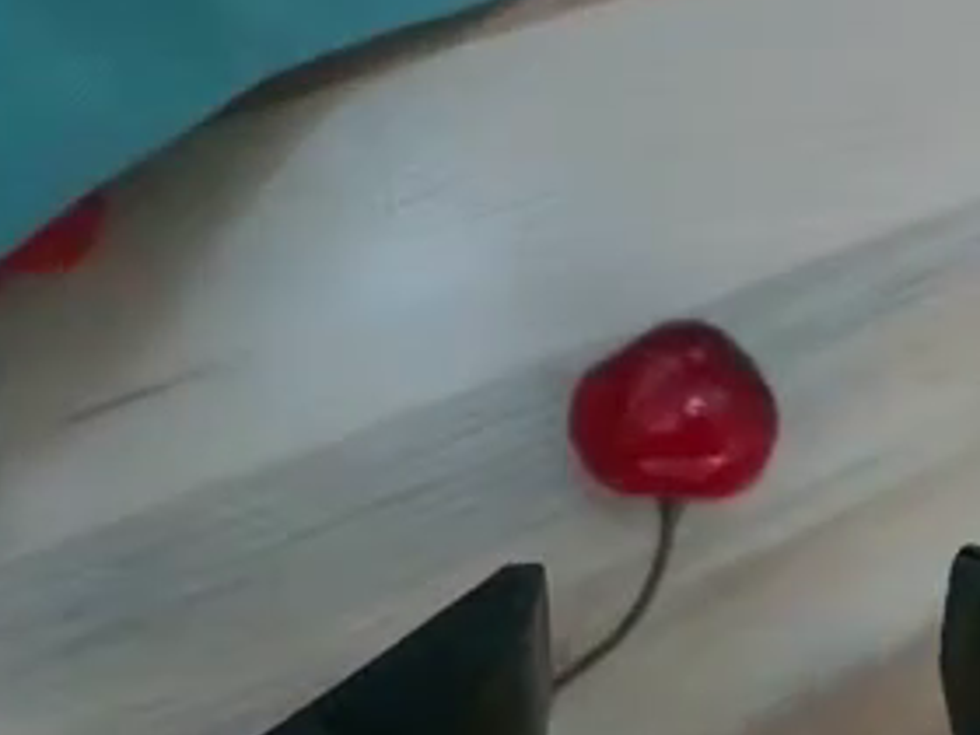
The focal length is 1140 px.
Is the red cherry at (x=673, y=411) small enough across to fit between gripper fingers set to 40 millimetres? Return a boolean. true
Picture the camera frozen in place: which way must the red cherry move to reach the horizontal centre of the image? left
